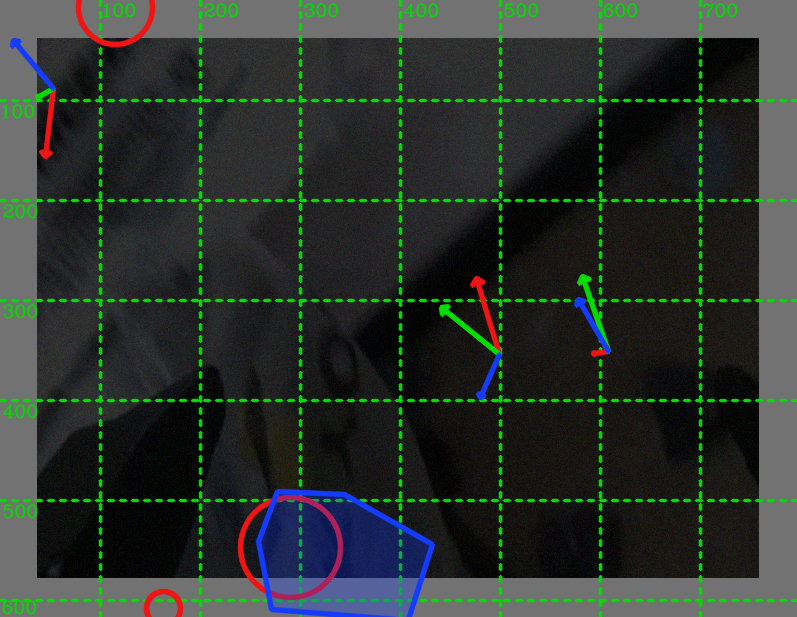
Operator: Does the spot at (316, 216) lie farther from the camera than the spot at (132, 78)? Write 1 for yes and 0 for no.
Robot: 1
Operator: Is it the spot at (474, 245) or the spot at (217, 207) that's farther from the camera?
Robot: The spot at (474, 245)
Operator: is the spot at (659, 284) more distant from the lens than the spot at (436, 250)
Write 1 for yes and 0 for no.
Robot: 0
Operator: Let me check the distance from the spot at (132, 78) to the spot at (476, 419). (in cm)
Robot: ~29.0 centimetres
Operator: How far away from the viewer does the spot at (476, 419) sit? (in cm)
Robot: ~45.7 centimetres
